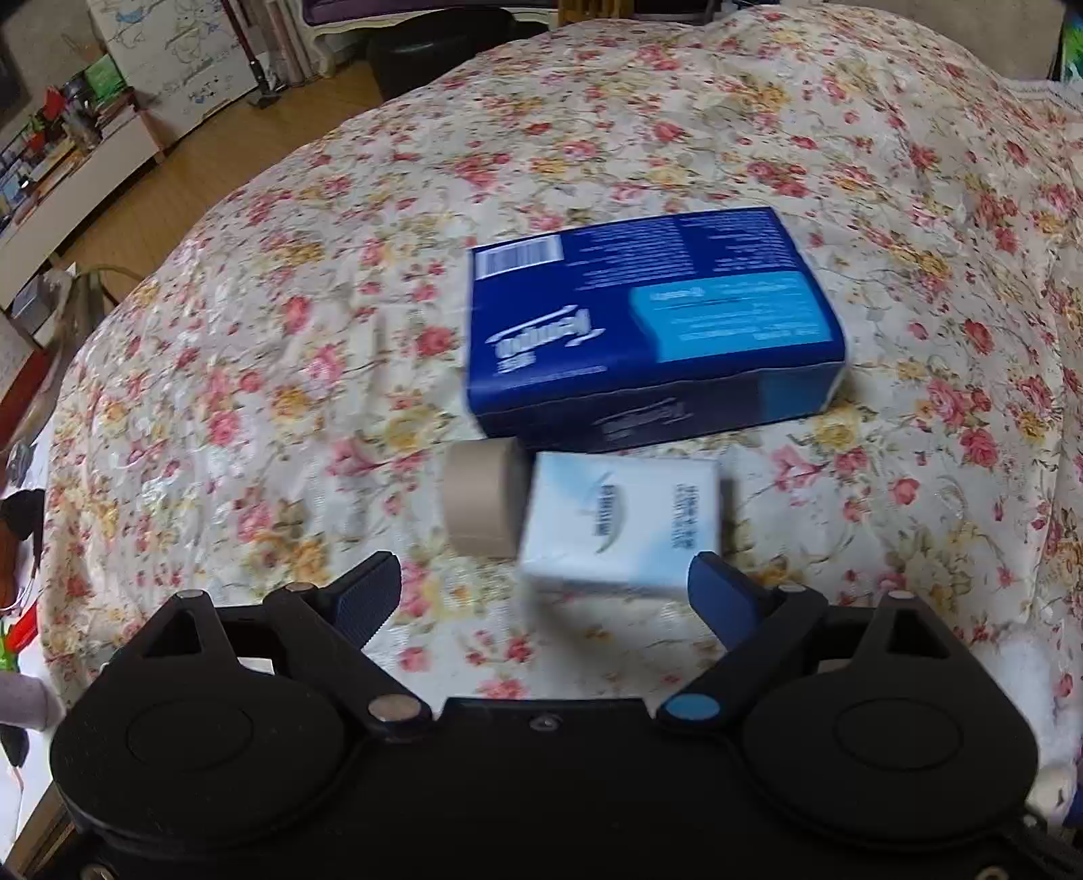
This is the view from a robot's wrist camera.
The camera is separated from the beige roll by 18.1 centimetres.
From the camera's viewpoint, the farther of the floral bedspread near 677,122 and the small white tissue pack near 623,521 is the floral bedspread.
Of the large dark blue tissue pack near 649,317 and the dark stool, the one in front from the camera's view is the large dark blue tissue pack.
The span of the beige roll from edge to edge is 3.3 centimetres.
